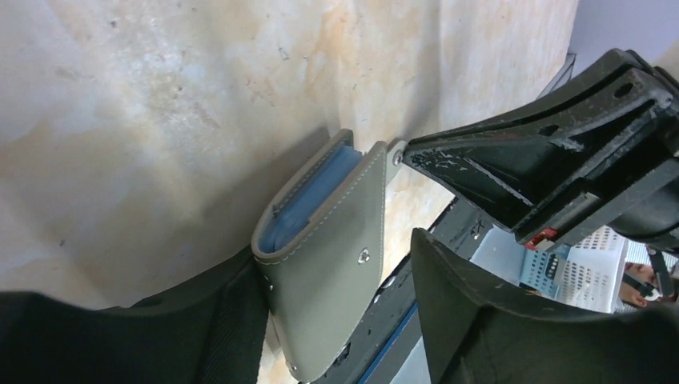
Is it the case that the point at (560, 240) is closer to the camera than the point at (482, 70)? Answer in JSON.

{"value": true}

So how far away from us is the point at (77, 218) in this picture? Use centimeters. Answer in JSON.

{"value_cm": 9.2}

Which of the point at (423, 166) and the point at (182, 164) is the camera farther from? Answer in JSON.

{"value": "point at (423, 166)"}

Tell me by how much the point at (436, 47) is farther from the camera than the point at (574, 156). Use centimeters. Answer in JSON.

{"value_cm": 4.3}

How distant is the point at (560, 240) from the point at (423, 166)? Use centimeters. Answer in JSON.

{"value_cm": 8.6}

